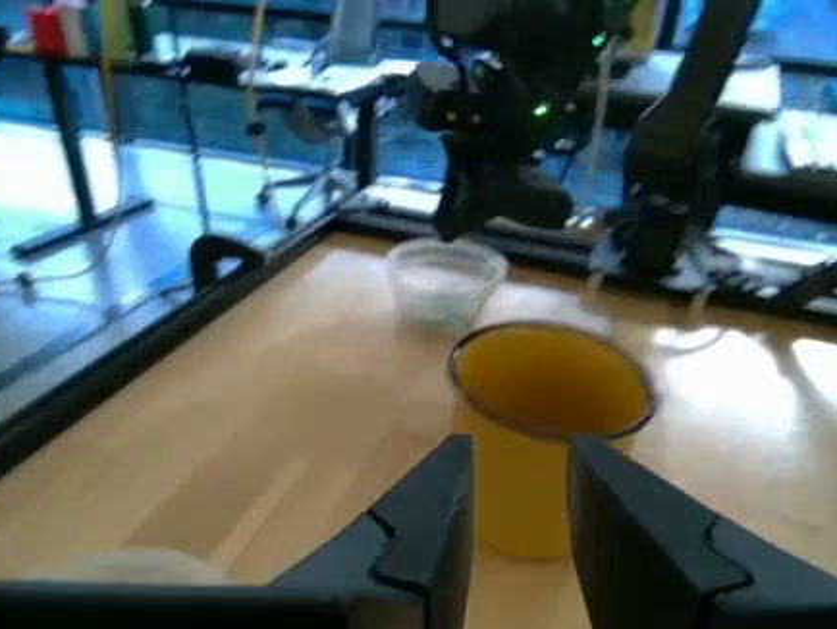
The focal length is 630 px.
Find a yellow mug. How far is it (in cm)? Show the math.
Pixel: (550, 384)
Opposite edges: (550, 325), (550, 556)
Span in pixels = 556 - 325 = 231 px
Actual span ≈ 13.5 cm
Depth = focal length * actual span / span in pixels = 630 * 13.5 / 231 = 36.8 cm
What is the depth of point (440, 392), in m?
0.482
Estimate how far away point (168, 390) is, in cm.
45.2
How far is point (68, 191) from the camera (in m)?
3.106
